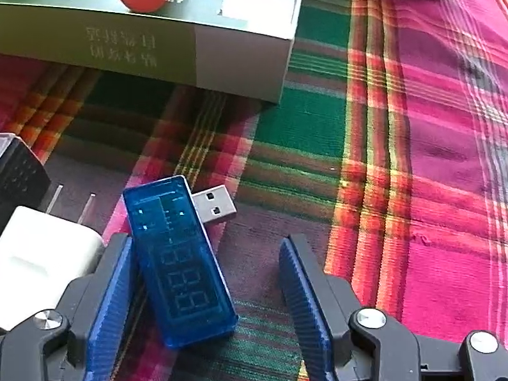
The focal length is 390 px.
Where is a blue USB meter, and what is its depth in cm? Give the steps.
Location: (187, 291)
Opposite edges: (142, 273), (212, 249)
Size in pixels = √((212 − 142)² + (273 − 249)²) = 74 px
Real size ≈ 2.2 cm
Distance = focal length × real size ÷ size in pixels = 390 × 2.2 ÷ 74 = 11.6 cm
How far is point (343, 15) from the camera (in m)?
0.215
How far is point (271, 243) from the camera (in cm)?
12.9
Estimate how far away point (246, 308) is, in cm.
11.5
